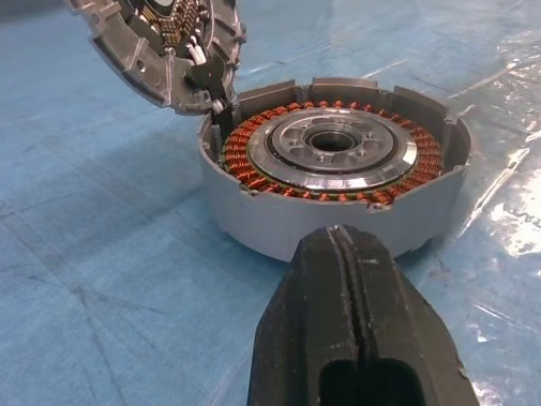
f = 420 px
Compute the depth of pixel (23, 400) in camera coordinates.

10.5 cm.

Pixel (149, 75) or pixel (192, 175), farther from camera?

Pixel (192, 175).

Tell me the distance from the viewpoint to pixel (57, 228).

16.0 cm.

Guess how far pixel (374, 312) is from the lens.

6.5 cm.

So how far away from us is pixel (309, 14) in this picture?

39.3 cm.

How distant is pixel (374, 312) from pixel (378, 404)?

1.4 cm.

